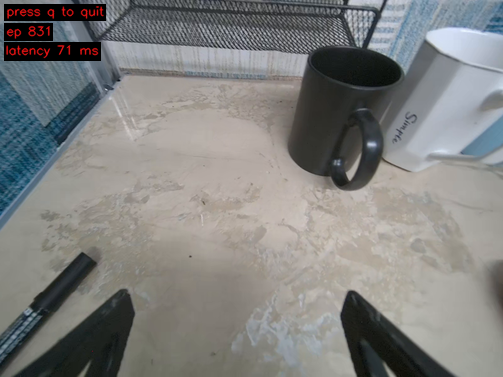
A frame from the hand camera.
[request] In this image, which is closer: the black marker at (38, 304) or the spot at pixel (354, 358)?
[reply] The spot at pixel (354, 358)
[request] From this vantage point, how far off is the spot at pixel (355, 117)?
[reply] 17.6 centimeters
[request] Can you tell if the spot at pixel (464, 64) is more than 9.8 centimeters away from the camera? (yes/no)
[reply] Yes
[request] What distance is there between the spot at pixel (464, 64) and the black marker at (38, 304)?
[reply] 34.4 centimeters
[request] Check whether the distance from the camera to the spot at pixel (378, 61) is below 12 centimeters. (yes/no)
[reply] No
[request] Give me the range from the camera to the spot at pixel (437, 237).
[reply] 20.4 centimeters
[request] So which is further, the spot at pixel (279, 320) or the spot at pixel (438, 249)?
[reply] The spot at pixel (438, 249)
